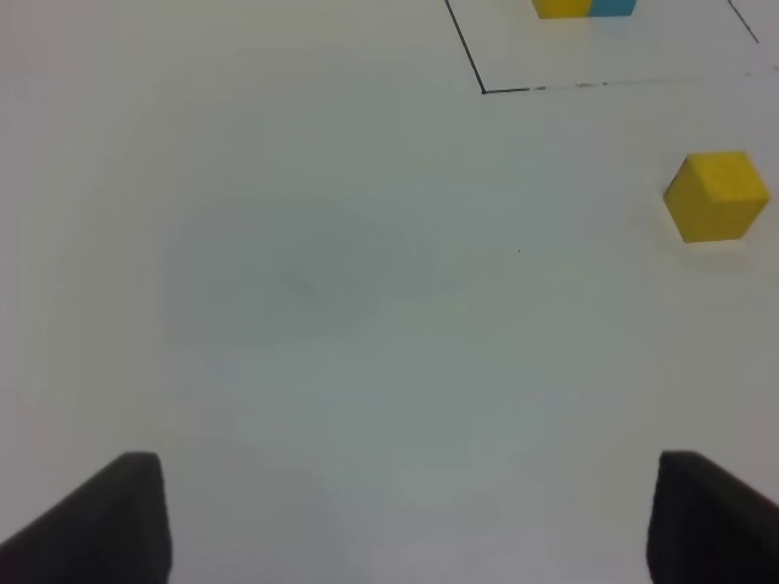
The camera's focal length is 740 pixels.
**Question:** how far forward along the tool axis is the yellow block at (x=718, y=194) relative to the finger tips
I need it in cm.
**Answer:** I'd say 32.2 centimetres.

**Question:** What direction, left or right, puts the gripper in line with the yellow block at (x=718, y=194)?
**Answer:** From what I can see, right.

